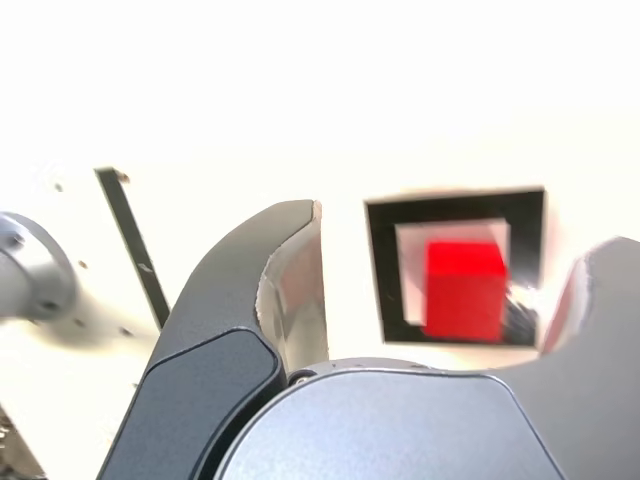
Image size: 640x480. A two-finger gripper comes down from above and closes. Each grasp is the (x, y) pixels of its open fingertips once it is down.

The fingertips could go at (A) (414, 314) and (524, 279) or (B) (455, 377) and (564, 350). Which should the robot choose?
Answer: A

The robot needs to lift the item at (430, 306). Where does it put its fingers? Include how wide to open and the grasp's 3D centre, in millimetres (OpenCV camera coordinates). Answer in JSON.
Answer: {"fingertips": [[407, 276], [518, 282]], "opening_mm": 62, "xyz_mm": [84, 23, 228]}

